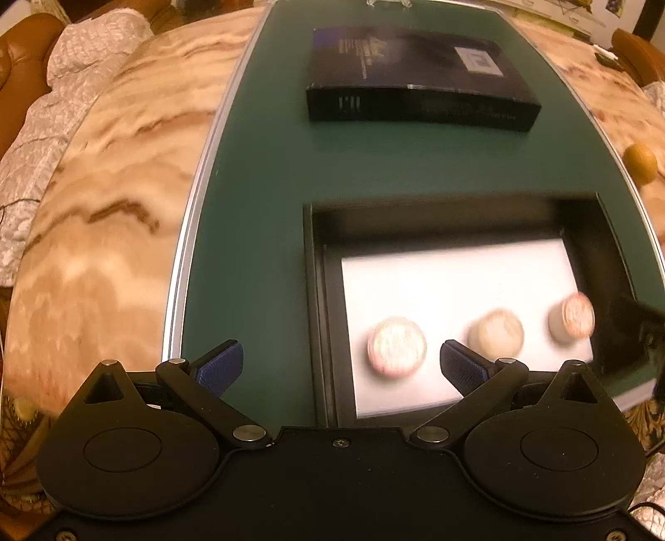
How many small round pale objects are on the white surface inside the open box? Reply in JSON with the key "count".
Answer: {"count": 3}
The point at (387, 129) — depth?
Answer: ~30.9 centimeters
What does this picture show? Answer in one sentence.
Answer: A two-fingered black gripper is held over a dark green table with marbled edges, where an open black box holds small pale round objects on a white surface and a closed dark box lies farther back.
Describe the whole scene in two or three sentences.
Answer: A black gripper with two fingers reaches in from the bottom of the view, over a table with a dark green middle and brown-and-cream marbled sides. On the table are an open black box with small round pale items on its white base and a closed dark box with a white label. Brown leather-like seating, partly draped with a pale cover, can be seen at the upper left.
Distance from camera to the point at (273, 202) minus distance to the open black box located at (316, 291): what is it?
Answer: ~9.5 centimeters
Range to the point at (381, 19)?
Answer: ~43.7 centimeters
